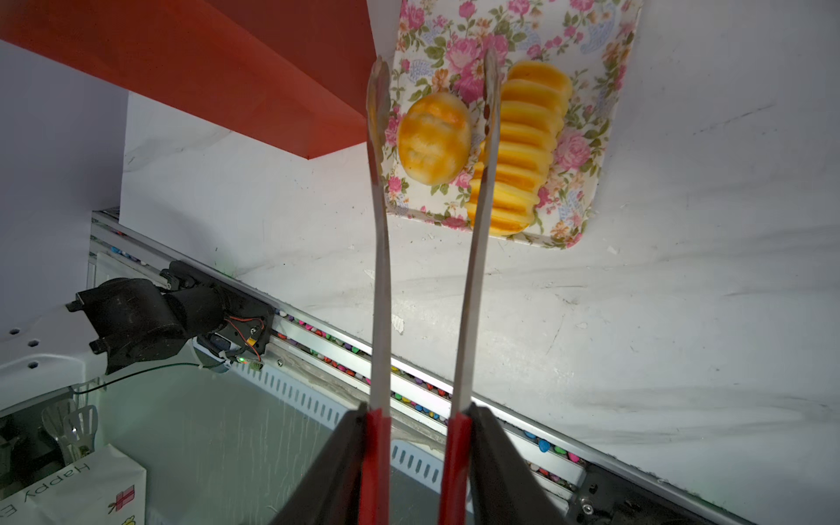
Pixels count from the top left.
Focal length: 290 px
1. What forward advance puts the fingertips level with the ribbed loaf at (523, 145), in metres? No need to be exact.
0.20 metres.
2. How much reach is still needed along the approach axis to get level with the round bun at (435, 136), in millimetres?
225 millimetres.
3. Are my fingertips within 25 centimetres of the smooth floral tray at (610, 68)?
No.
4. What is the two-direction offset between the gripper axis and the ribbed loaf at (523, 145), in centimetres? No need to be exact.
9 centimetres right, 5 centimetres up.
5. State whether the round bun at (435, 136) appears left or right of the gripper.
Right.
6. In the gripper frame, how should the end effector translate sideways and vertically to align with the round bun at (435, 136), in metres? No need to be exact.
0.02 metres right, 0.06 metres up.
